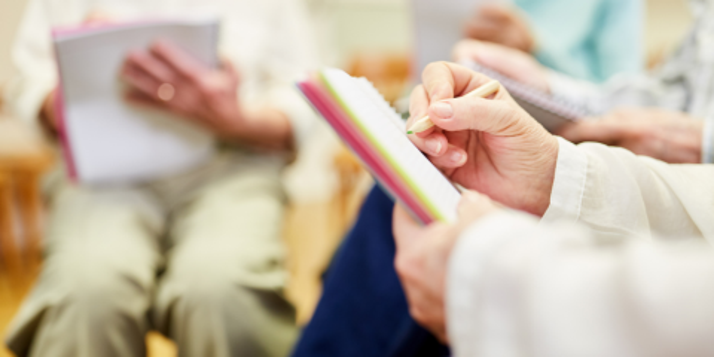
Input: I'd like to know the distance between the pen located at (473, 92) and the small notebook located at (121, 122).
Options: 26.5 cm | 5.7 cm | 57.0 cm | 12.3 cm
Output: 57.0 cm
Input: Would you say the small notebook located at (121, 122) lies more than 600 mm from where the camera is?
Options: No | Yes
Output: Yes
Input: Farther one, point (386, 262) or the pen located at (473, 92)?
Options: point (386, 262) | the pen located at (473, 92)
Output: point (386, 262)
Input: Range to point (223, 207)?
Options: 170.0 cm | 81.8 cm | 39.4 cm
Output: 81.8 cm
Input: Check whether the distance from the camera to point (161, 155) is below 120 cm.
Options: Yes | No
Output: Yes
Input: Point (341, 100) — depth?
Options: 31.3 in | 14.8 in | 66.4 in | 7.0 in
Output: 14.8 in
